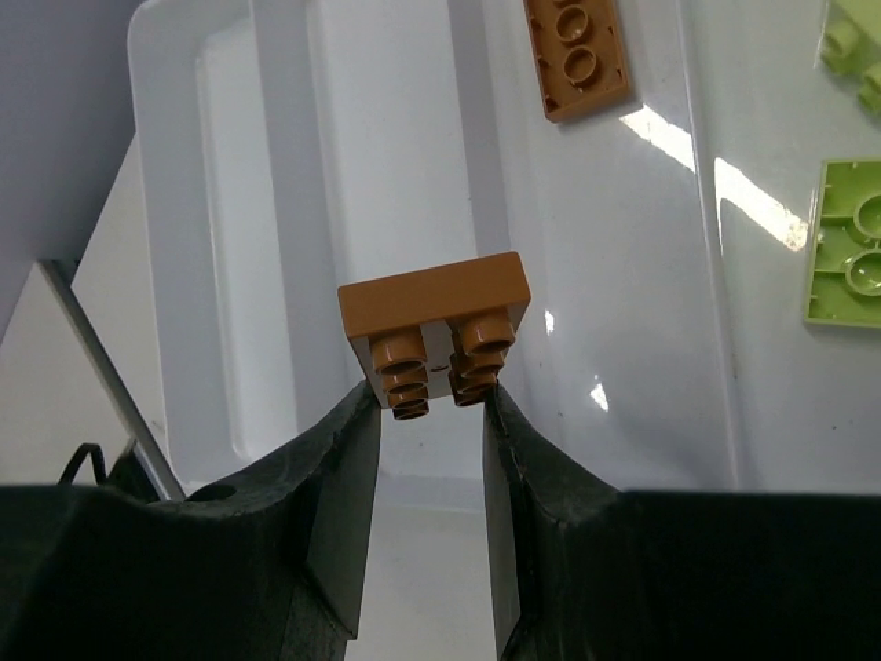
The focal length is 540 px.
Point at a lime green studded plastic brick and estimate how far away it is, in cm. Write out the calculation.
Position in the image: (845, 258)
Edge pixels: (843, 161), (843, 324)
Apparent size = 324 - 161 = 163 px
Real size ≈ 4.7 cm
Distance from the camera = focal length · real size / apparent size = 540 · 4.7 / 163 = 15.6 cm
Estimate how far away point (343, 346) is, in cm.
28.0
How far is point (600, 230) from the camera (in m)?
0.209
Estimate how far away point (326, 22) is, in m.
0.274
